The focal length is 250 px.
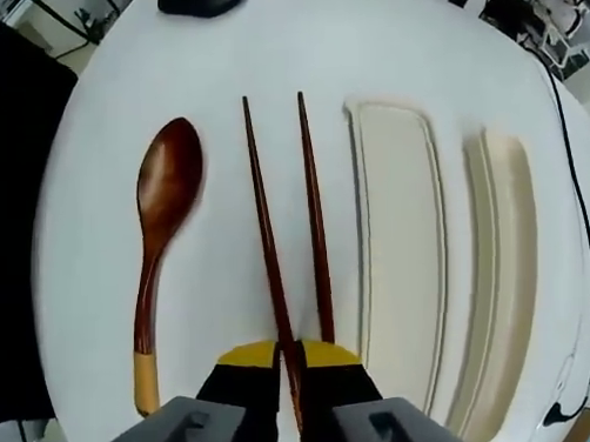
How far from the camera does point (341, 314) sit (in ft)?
0.402

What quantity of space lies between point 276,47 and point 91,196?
0.544 ft

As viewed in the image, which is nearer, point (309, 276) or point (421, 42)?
point (309, 276)

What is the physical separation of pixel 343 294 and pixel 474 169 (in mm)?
123

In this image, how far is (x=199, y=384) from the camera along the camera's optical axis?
0.113m

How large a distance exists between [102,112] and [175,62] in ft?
0.224

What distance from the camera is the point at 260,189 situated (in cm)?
12.9

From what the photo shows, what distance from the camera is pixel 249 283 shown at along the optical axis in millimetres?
123

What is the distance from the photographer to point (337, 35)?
15.1cm

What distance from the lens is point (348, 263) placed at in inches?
4.99

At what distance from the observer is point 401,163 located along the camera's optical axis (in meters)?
0.136

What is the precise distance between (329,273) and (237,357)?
0.205 ft

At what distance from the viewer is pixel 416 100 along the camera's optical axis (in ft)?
0.475

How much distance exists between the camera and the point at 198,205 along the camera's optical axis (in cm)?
12.8

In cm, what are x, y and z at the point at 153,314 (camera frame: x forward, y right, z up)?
(11.7, -8.0, -5.2)

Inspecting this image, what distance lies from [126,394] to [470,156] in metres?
0.287

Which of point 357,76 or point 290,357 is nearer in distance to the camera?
point 290,357

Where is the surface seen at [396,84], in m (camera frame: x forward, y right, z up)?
(0.146, 0.072, 0.097)

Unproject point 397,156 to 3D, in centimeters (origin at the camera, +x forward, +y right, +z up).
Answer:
(13.7, 6.1, 3.8)

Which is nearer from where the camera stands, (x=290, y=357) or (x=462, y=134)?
(x=290, y=357)

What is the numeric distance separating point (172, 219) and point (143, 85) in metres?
0.114
